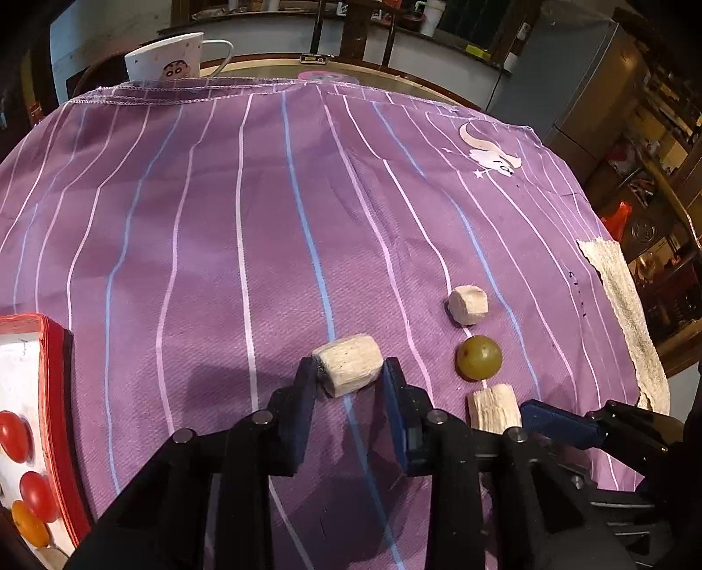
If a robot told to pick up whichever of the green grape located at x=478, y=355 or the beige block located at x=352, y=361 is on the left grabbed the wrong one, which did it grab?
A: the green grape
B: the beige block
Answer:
A
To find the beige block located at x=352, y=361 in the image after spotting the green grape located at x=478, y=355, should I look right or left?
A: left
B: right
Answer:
A
